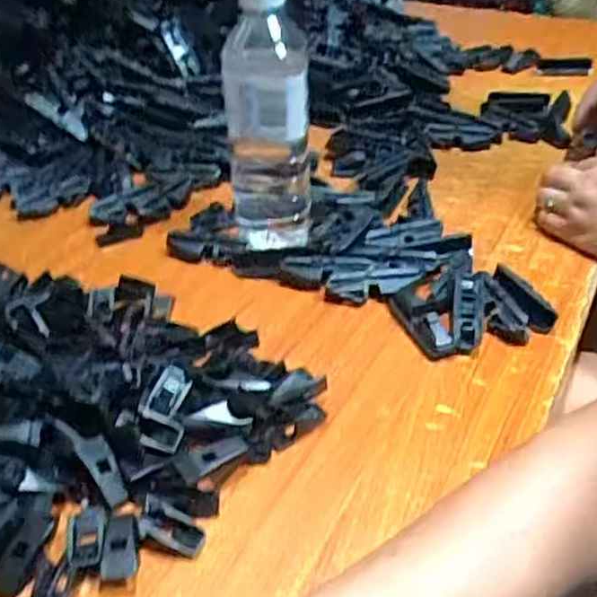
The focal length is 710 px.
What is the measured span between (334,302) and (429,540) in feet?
0.93

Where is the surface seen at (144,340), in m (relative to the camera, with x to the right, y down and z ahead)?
(-0.107, 0.029, 0.492)

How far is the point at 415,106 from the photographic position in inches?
32.05

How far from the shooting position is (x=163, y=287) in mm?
568

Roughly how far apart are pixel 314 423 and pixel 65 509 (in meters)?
0.15

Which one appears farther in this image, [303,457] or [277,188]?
[277,188]

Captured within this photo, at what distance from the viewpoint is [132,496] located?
39.2 centimetres

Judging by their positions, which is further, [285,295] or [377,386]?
[285,295]

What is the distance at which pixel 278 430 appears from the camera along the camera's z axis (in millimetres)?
433

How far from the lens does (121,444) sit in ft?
1.33

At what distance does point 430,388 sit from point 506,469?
17.0 centimetres

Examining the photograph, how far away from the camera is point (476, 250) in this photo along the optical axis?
603 millimetres

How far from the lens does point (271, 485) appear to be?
0.41 m

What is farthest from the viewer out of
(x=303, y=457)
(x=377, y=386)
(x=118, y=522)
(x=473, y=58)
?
(x=473, y=58)

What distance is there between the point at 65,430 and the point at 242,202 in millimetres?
257

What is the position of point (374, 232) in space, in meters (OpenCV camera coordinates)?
(0.066, -0.057, 0.608)

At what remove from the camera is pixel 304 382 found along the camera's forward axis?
0.44m

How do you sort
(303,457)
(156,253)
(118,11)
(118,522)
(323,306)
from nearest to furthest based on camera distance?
1. (118,522)
2. (303,457)
3. (323,306)
4. (156,253)
5. (118,11)

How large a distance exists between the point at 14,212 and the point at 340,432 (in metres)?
0.42

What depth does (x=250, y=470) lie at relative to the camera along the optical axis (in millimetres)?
413

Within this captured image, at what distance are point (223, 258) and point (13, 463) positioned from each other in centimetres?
26.2

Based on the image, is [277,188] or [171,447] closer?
[171,447]

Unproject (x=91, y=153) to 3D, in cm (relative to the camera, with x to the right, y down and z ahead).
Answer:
(-21.3, -14.8, 74.5)
